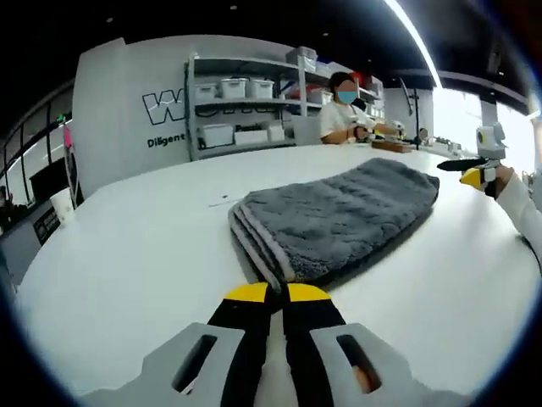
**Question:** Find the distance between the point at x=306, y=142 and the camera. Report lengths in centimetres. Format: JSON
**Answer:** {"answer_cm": 162}

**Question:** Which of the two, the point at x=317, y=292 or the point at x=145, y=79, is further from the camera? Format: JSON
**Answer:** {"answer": "point at x=145, y=79"}

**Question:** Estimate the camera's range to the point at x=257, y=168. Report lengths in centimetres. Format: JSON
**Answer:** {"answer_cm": 53}

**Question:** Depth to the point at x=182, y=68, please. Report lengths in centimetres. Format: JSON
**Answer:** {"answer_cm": 171}

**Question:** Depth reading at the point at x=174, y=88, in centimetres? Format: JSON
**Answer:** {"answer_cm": 178}

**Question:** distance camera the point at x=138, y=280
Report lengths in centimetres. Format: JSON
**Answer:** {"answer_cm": 12}

